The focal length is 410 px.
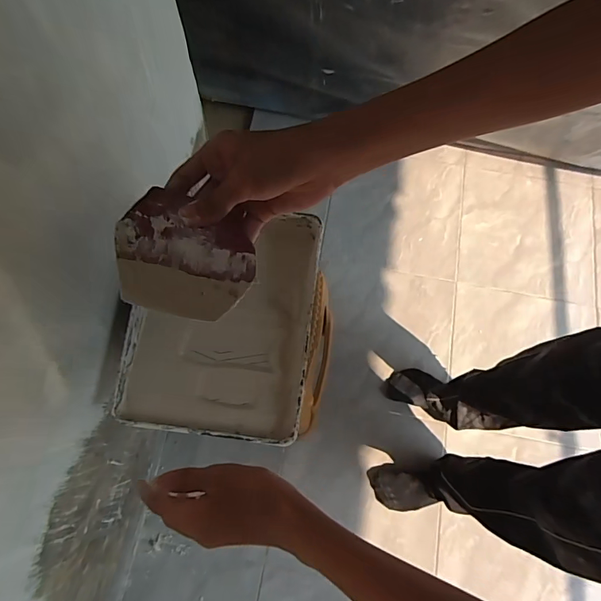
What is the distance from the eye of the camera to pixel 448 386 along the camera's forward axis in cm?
104.3

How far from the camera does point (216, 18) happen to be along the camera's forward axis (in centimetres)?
98.1

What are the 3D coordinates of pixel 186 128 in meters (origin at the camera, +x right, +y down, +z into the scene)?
(-0.224, -0.336, 0.811)

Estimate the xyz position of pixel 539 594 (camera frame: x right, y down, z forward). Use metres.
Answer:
(0.541, 0.665, 0.942)

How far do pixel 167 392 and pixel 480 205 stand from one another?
1.11 metres

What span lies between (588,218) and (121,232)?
138.2cm

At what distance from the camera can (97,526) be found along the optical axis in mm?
710

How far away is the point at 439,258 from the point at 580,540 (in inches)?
30.71

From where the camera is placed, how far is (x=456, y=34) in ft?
2.73

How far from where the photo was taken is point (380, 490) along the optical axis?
1.00 m

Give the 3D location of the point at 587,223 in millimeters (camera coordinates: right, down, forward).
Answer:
(840, -225, 1242)

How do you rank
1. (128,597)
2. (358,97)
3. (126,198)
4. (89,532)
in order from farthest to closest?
(358,97) > (128,597) > (89,532) > (126,198)

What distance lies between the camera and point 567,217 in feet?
4.08

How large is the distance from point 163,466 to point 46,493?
47.5 cm

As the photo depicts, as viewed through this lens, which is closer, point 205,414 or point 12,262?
point 12,262

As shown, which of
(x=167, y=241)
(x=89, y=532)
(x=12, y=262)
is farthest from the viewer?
(x=89, y=532)

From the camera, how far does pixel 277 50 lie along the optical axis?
1.05m

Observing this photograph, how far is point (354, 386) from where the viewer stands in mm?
1082

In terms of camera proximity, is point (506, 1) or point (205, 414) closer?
point (205, 414)

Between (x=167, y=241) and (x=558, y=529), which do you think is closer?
(x=167, y=241)

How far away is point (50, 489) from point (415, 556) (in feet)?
2.65

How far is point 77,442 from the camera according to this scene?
1.936 ft

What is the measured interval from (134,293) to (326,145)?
166 millimetres
